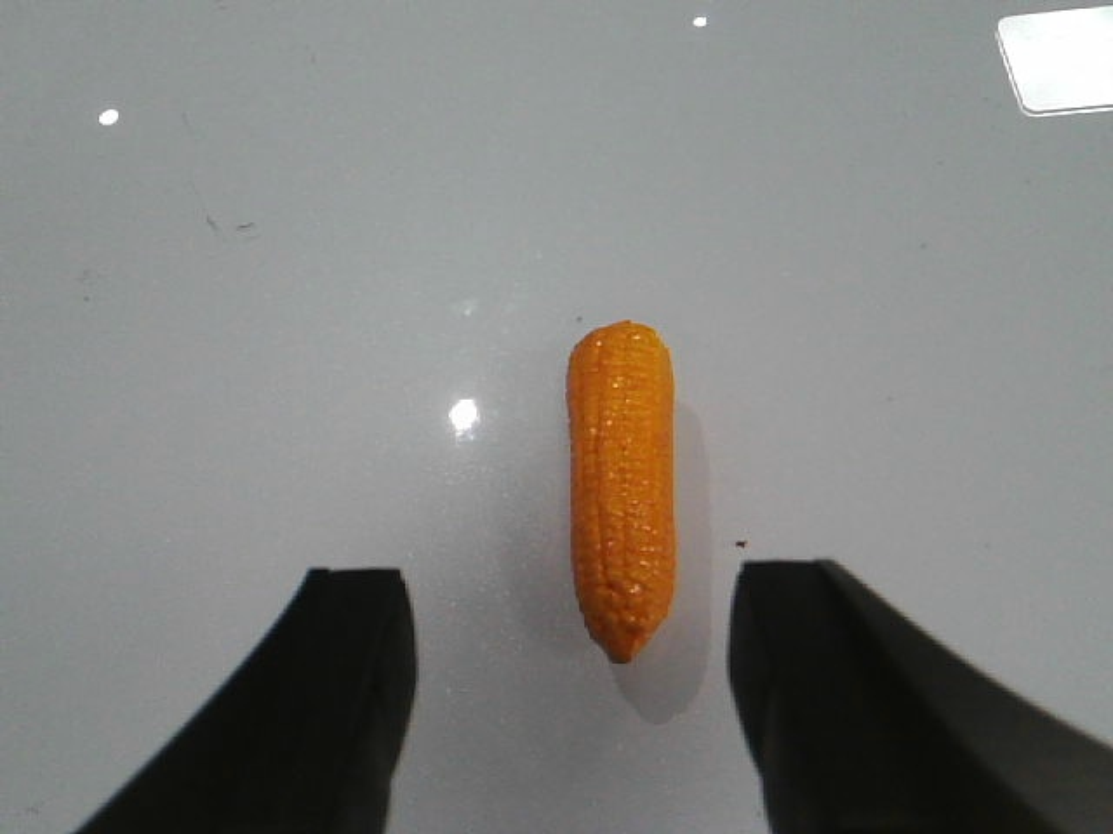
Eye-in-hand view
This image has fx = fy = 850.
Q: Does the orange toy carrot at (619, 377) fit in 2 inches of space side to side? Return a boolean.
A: True
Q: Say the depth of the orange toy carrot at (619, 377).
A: 13.3 inches
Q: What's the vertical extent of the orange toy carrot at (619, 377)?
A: 1.8 inches
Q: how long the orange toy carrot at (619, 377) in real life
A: 5.2 inches
